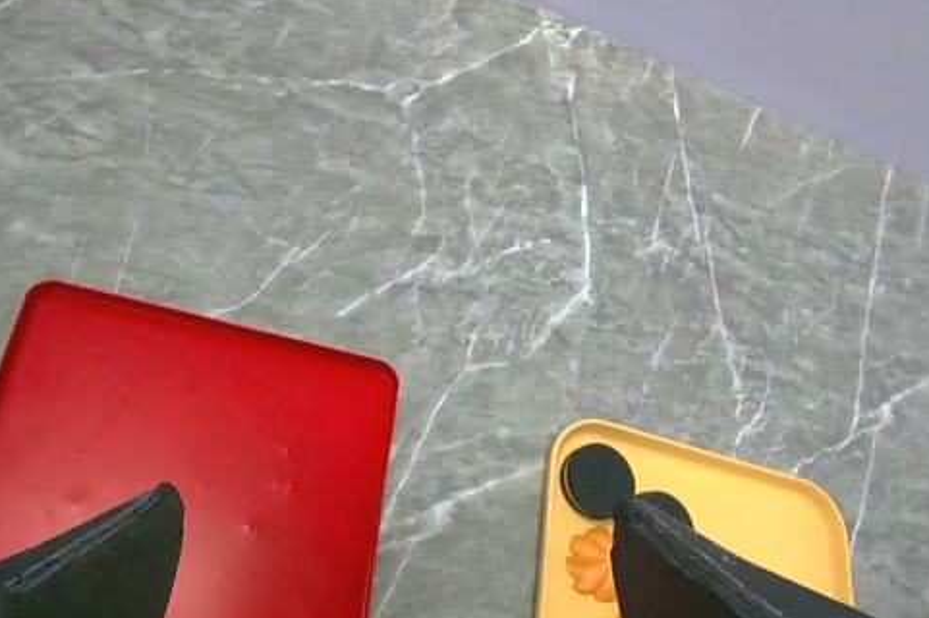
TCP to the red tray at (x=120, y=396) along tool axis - 6.8in
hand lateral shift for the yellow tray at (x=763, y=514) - 8.9in to the right
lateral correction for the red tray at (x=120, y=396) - 6.0in to the left
